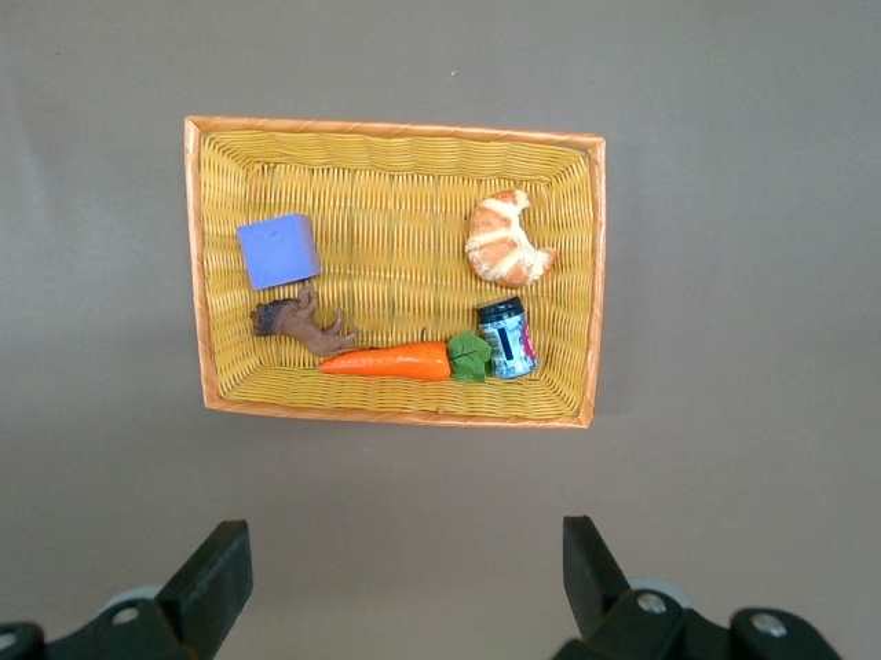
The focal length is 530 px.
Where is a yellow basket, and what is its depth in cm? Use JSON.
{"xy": [390, 193], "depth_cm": 55.8}
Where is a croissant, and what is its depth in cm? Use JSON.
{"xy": [503, 257], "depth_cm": 52.5}
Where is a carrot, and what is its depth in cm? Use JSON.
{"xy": [420, 360], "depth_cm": 55.5}
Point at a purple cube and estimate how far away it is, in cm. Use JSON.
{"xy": [280, 250], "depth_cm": 50.8}
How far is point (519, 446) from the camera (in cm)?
60.2
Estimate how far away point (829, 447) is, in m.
0.600
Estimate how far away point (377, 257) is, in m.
0.569
